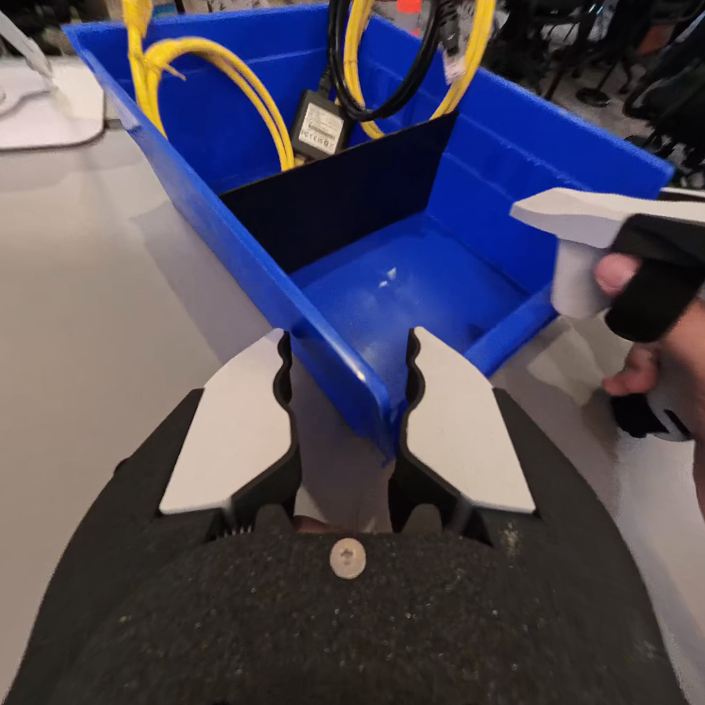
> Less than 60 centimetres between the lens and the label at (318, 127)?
yes
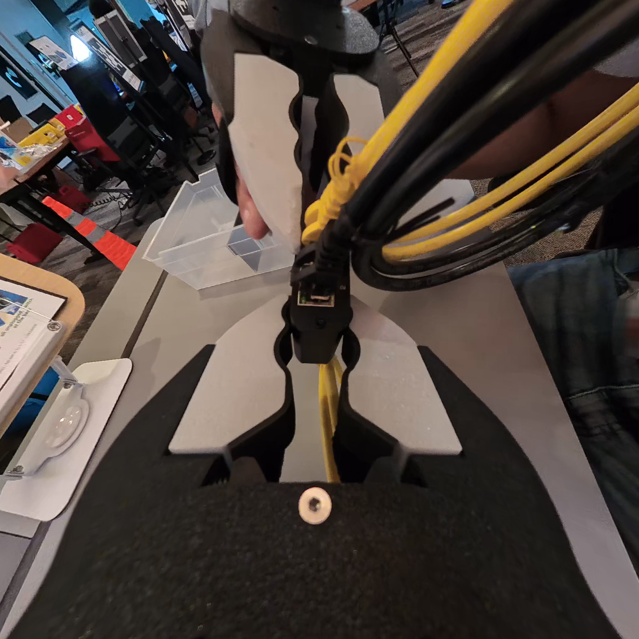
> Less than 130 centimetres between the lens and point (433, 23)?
no
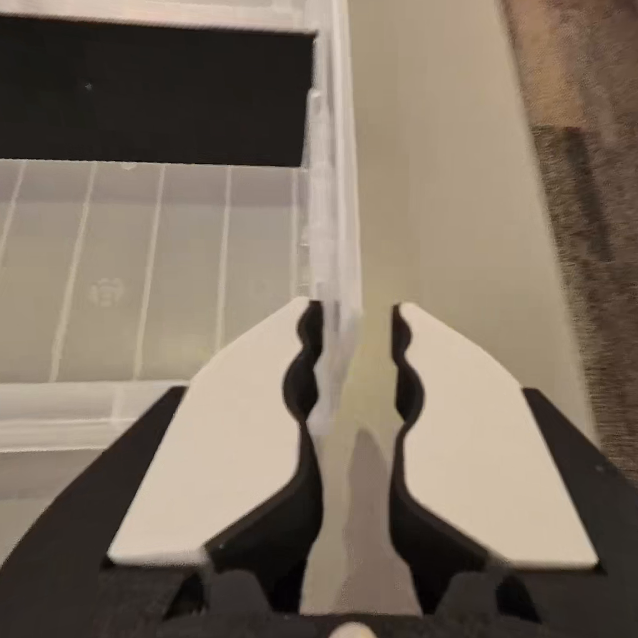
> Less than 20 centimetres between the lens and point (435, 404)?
yes
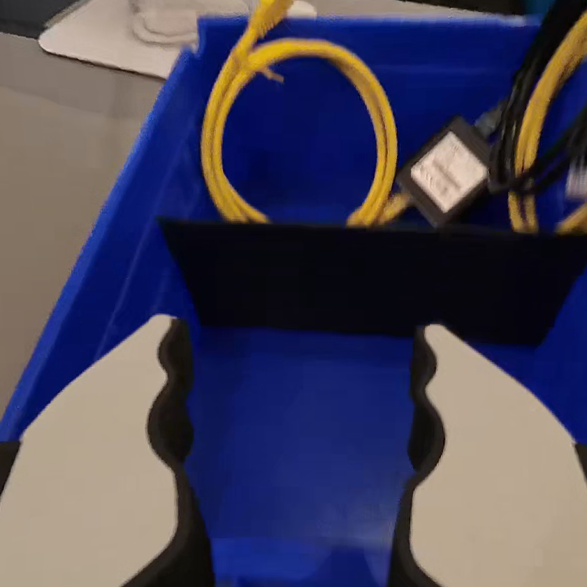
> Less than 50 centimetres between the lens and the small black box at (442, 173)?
yes
